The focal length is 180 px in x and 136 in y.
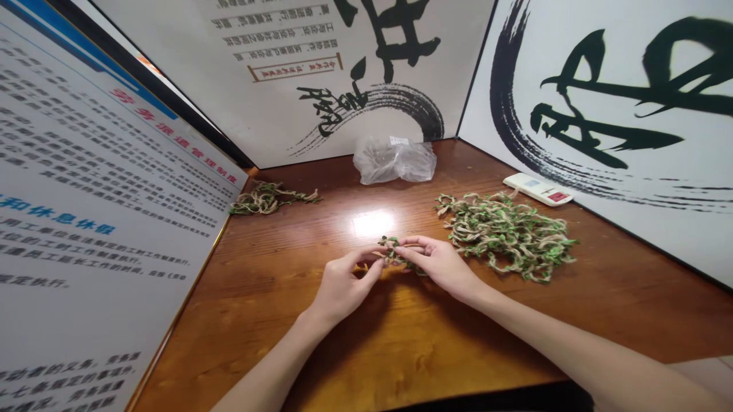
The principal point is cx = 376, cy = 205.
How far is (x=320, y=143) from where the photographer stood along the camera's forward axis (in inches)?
22.18

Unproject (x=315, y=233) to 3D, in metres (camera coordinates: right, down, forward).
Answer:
(-0.130, 0.079, 0.383)

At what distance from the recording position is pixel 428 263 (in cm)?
23.3

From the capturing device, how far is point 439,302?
265mm

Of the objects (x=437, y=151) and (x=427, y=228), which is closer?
(x=427, y=228)

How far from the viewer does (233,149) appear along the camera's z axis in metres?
0.577

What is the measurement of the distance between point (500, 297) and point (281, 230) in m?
0.404

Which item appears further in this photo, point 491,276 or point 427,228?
point 427,228

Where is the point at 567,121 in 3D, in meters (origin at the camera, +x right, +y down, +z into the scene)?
(0.346, -0.202, 0.327)

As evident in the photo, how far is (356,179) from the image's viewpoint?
1.646 feet

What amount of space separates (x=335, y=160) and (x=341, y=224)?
0.330 metres

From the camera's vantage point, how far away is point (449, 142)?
0.611m

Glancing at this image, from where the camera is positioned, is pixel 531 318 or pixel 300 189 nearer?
pixel 531 318

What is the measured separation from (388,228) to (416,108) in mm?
467

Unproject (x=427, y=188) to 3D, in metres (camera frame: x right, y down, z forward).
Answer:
(0.125, -0.057, 0.446)

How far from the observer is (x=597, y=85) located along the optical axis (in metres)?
0.275

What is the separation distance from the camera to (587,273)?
277mm

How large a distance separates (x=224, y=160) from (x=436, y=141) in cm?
65.9

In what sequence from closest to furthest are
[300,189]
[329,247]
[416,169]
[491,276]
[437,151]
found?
1. [491,276]
2. [329,247]
3. [416,169]
4. [300,189]
5. [437,151]

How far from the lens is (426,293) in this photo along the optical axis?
0.908 ft

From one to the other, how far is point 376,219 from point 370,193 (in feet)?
0.346

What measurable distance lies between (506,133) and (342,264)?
0.550m

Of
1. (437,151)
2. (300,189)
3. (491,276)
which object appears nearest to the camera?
(491,276)
